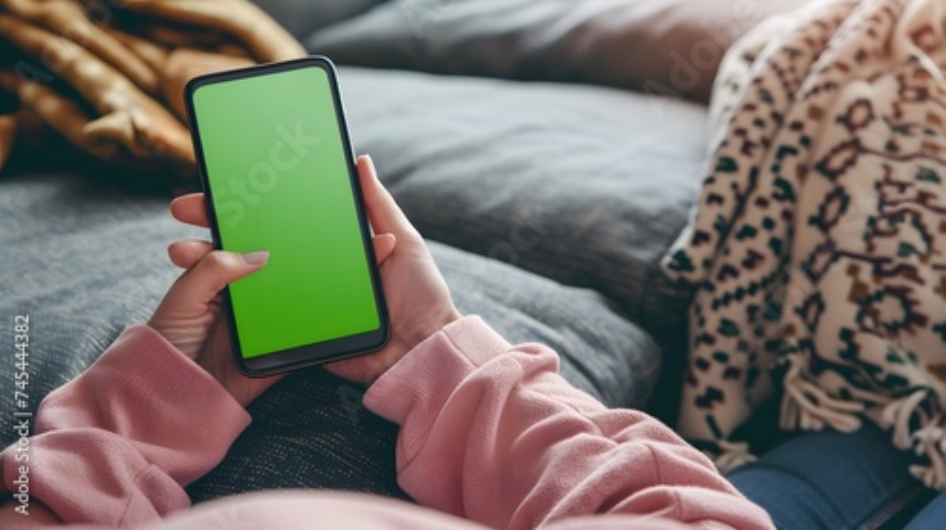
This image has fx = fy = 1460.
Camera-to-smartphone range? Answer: 725mm
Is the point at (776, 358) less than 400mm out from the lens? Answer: no
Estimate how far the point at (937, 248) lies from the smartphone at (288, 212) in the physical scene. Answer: 364mm
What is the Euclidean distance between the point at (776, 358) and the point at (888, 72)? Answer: 183mm
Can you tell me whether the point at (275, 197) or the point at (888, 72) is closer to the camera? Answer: the point at (275, 197)
